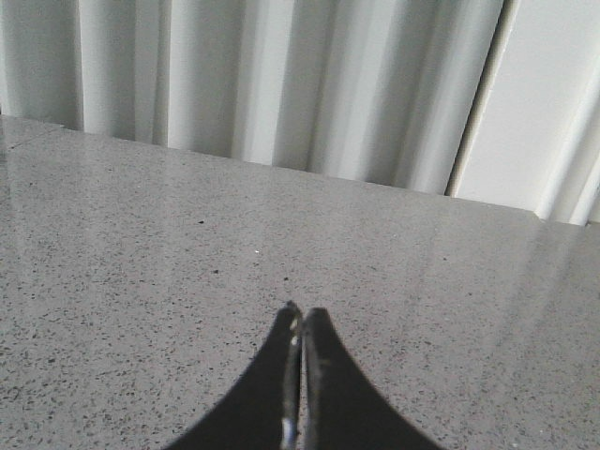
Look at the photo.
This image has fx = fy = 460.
Prompt: distance from camera to the surface at [323, 224], in m?
Response: 0.507

Prompt: Find out if the surface at [401, 390] is farther than 0.14 meters from the camera
Response: Yes.

Prompt: What is the direct line distance between the surface at [323, 224] and the surface at [318, 96], in m?
Response: 0.229

Prompt: Distance from the surface at [360, 248] to the surface at [446, 81], in m?
Response: 0.279

Prompt: Now find how far the surface at [401, 390] is from the surface at [405, 372]. Answer in m.
Response: 0.017

